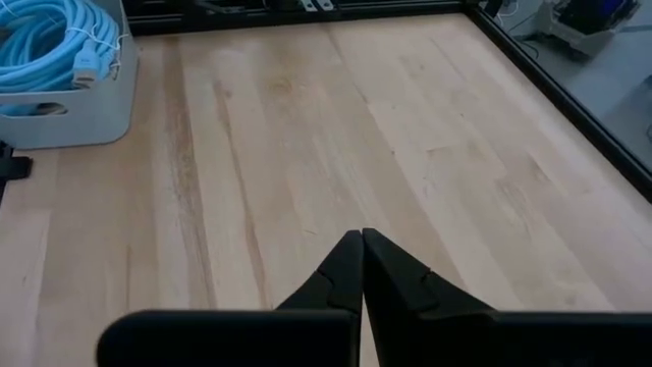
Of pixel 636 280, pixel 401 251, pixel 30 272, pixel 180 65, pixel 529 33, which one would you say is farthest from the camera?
pixel 529 33

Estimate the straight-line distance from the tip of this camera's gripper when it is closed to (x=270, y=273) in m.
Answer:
0.22

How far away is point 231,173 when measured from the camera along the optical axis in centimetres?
37.3

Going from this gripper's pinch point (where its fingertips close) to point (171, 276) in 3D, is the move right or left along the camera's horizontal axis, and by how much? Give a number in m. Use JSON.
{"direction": "left", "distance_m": 0.154}

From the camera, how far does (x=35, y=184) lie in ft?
1.11

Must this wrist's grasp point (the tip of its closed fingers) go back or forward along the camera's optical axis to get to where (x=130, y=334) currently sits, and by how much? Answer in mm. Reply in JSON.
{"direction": "back", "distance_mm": 74}

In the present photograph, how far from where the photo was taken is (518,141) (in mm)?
456

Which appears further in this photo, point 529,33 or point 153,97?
point 529,33

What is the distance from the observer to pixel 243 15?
20.52 inches

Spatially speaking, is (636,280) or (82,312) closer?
(82,312)

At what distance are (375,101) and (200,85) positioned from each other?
9.63 inches

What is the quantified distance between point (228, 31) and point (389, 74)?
268 mm

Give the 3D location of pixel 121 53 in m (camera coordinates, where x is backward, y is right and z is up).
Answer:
(-0.380, -0.241, 0.154)

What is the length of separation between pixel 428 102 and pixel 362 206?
0.21 metres

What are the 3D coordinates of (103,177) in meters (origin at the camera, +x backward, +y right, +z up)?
(-0.351, -0.242, 0.008)

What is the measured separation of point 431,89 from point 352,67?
12.5cm

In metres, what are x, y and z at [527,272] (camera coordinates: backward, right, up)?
(-0.342, 0.210, -0.091)

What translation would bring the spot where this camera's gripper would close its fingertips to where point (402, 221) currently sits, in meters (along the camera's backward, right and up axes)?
(-0.253, 0.072, -0.021)

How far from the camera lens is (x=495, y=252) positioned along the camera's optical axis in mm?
352

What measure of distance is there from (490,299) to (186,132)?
0.39 meters

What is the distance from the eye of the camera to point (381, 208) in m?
0.37

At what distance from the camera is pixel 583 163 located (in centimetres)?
44.5

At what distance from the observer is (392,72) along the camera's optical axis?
513mm

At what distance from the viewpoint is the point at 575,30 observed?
2229 mm

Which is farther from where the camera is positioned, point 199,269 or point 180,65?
point 180,65

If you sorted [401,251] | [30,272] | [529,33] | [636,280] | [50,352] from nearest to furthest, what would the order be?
[401,251] < [50,352] < [30,272] < [636,280] < [529,33]

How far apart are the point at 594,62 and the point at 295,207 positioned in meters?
2.88
